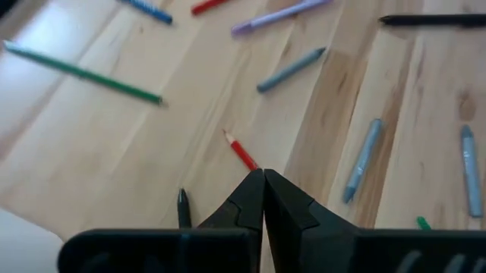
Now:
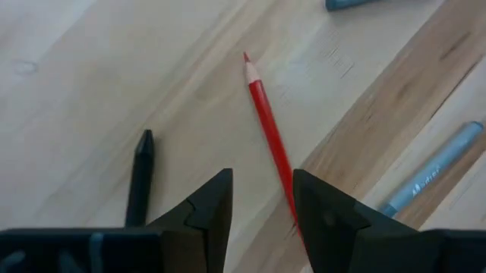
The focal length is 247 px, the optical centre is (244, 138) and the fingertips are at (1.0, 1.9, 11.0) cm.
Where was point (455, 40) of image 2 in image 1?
[341, 78]
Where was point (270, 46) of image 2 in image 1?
[236, 121]
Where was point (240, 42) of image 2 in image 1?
[218, 124]
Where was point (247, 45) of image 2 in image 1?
[223, 125]
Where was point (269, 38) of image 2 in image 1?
[234, 117]
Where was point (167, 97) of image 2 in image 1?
[188, 166]
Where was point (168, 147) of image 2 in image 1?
[196, 195]
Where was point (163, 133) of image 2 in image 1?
[191, 187]
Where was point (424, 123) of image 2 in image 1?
[347, 128]
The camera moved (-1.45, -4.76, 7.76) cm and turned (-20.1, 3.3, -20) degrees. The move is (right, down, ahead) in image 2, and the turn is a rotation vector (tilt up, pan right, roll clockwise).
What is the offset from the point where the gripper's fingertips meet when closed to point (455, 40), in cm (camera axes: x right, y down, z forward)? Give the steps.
Same point in image 1: (341, 78)
Lens distortion: small
Without the rotation = (341, 78) rotated by (20.1, -3.3, 20) degrees = (369, 20)
Parallax in x = 369 − 455 = -86 px
Pixels from centre = 369 − 244 = 125 px
Depth = (focal length × move right − pixels from centre × move ahead) ÷ parallax = (247 × (-1.45) − 125 × 7.76) ÷ (-86) = (-358.15 − 970) ÷ (-86) = -1328.15 ÷ (-86) = 15.4 cm
Right of the camera ≈ 13.3 cm
Down from the camera ≈ -6.3 cm
Offset = (right, down, depth) − fingertips = (13.3, -6.3, 15.4) − (1.0, 1.9, 11.0) = (12.3, -8.2, 4.4) cm
Between the fingers? no
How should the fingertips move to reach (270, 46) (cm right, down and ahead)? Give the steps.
Same point in image 1: (236, 121)
Lens distortion: small
Without the rotation = (236, 121) rotated by (20.1, -3.3, 20) degrees = (243, 25)
Parallax in x = 243 − 270 = -27 px
Pixels from centre = 243 − 244 = -1 px
Depth = (focal length × move right − pixels from centre × move ahead) ÷ parallax = (247 × (-1.45) − (-1) × 7.76) ÷ (-27) = (-358.15 − (-7.76)) ÷ (-27) = -350.39 ÷ (-27) = 13.0 cm
Right of the camera = (x − centre x) × depth ÷ focal length = (270 − 244) × 13.0 ÷ 247 = 1.4 cm
Down from the camera = (y − centre y) × depth ÷ focal length = (46 − 138) × 13.0 ÷ 247 = -4.8 cm
Offset = (right, down, depth) − fingertips = (1.4, -4.8, 13.0) − (1.0, 1.9, 11.0) = (0.4, -6.7, 2.0) cm
Between the fingers? no
